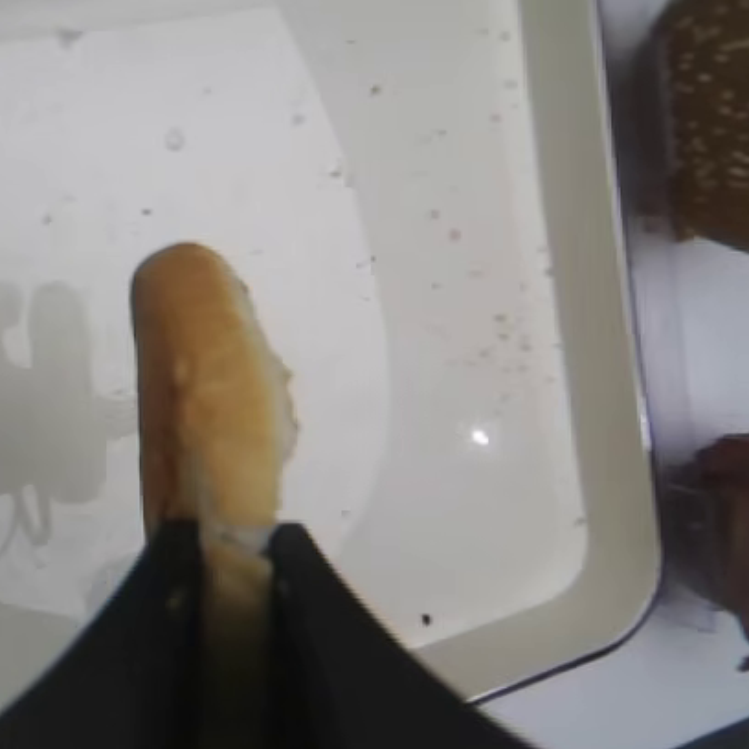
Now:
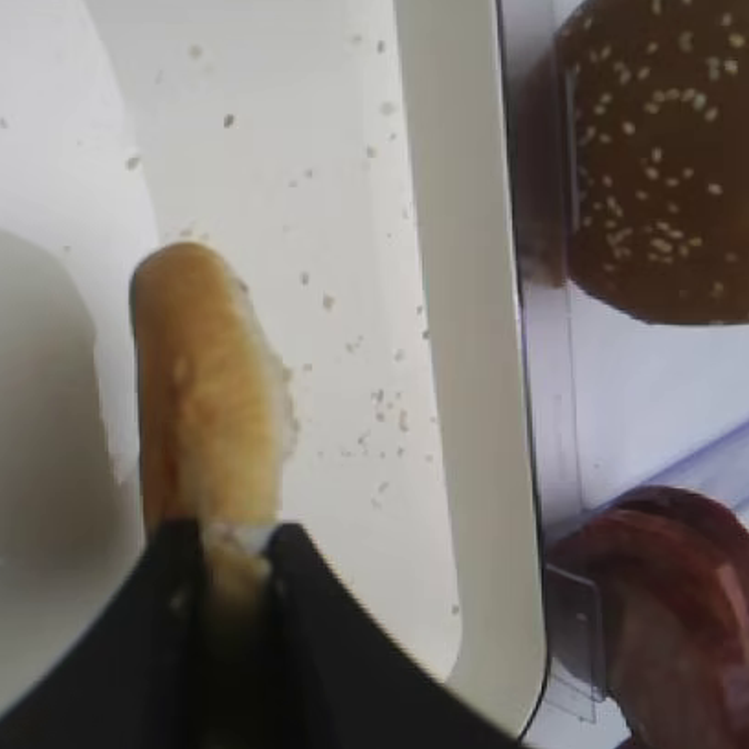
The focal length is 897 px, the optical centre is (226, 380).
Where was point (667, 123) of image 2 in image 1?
[735, 68]
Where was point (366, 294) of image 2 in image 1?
[490, 231]
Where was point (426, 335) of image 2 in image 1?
[549, 272]
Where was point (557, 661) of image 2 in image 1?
[673, 570]
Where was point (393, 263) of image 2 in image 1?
[516, 208]
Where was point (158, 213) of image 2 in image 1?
[316, 155]
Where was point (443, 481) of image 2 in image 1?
[567, 403]
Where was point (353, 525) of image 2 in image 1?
[478, 426]
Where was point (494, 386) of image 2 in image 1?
[606, 311]
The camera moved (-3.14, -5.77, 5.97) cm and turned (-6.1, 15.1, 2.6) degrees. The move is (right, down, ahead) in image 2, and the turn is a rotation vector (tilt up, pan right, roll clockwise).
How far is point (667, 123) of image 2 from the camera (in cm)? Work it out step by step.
Match in image 1: (735, 68)
Lens distortion: small
Without the rotation = (735, 68) rotated by (6.1, -15.1, -2.6) degrees = (456, -22)
Parallax in x = 456 - 667 = -211 px
Pixels from centre = 456 - 226 = 230 px
Depth = (focal length × move right - pixels from centre × move ahead) / parallax = (897 × (-3.14) - 230 × 5.97) / (-211) = (-2816.58 - 1373.1) / (-211) = -4189.68 / (-211) = 19.9 cm
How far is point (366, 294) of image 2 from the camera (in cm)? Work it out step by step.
Match in image 1: (490, 231)
Lens distortion: small
Without the rotation = (490, 231) rotated by (6.1, -15.1, -2.6) degrees = (240, 132)
Parallax in y = 132 - 294 = -162 px
Pixels from centre = 132 - 380 = -248 px
Depth = (focal length × move down - pixels from centre × move ahead) / parallax = (897 × (-5.77) - (-248) × 5.97) / (-162) = (-5175.69 - (-1480.56)) / (-162) = -3695.13 / (-162) = 22.8 cm
